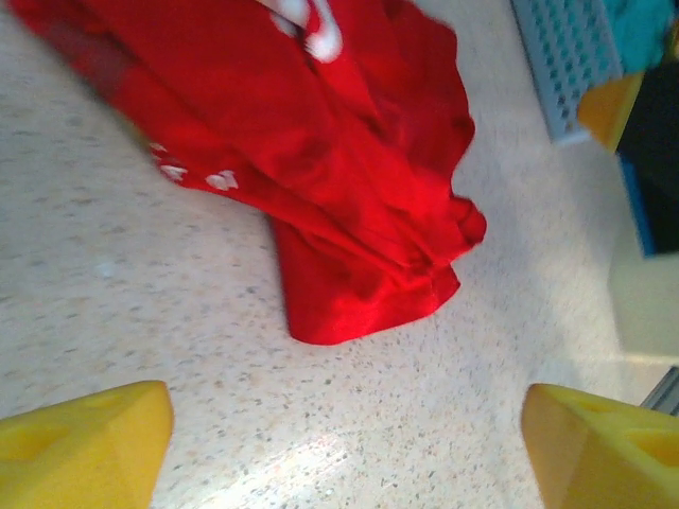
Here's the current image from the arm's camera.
What depth would a depth sensor at the camera report for the spot at pixel (462, 405), in inches? Roughly is fine. Number only. Answer: 12
Depth estimate for the spot at pixel (506, 107), please. I need it in inches. Roughly is fine. Number only. Answer: 16
How far into the scene is the spot at pixel (621, 224), counting from the camera, in inches? Roughly is fine. Number only. Answer: 21
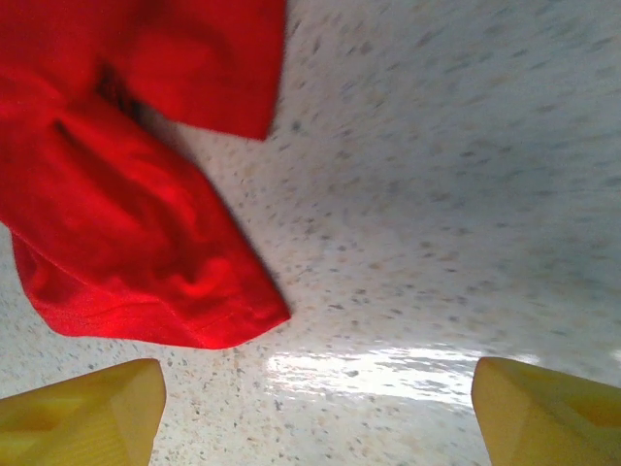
What depth would a depth sensor at the camera report for the spot at pixel (51, 147), in inches? Roughly is fine. Number only. Answer: 6
Depth estimate for the spot at pixel (207, 381), please. I need it in inches. Roughly is fine. Number only. Answer: 7
How far into the scene is the spot at pixel (376, 158), counting from the camera, in inches? Roughly is fine. Number only. Answer: 5
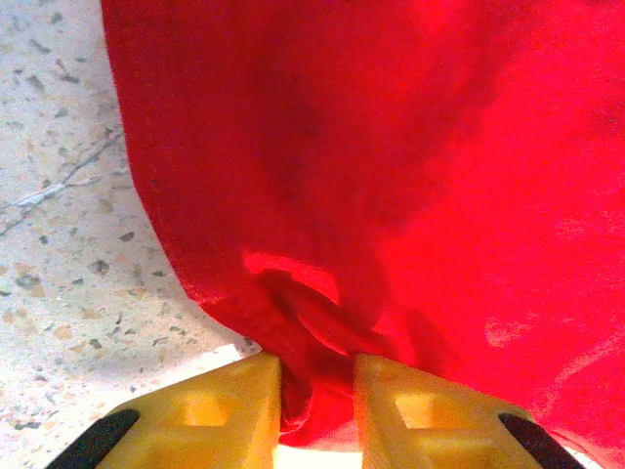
What depth would a depth sensor at the camera report for the spot at pixel (138, 194), in inches? Roughly is fine. Number only. Answer: 3
Depth estimate for the spot at pixel (18, 166), please. I need it in inches. Roughly is fine. Number only. Answer: 3
How far into the scene is the spot at pixel (215, 45), counting from the camera, in inches? Roughly is fine. Number only. Answer: 3
